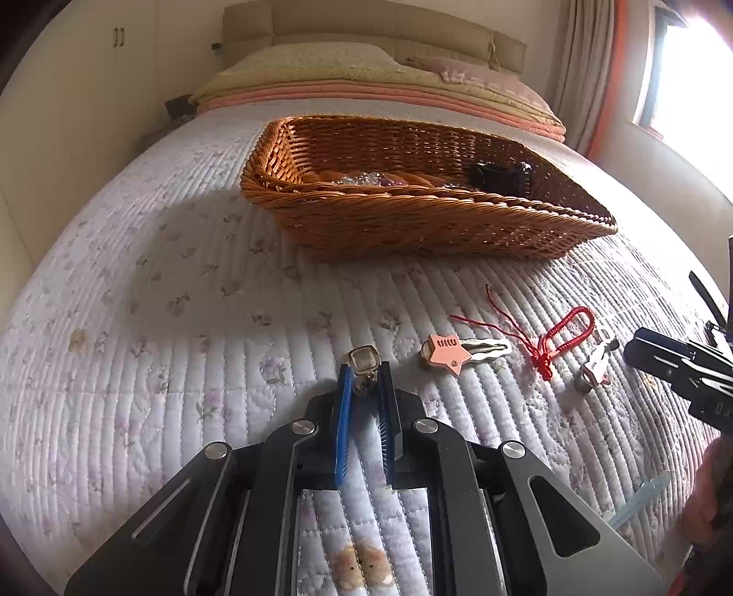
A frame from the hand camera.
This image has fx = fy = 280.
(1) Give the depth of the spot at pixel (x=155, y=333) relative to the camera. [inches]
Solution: Looks like 5.0in.
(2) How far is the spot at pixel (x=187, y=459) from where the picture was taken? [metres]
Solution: 0.088m.
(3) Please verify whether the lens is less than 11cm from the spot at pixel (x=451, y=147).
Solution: no
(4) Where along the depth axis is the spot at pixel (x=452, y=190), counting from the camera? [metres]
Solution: Roughly 0.127m.
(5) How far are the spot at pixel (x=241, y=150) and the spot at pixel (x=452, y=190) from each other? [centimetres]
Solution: roughly 34.5cm
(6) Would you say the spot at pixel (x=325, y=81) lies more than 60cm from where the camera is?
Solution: yes
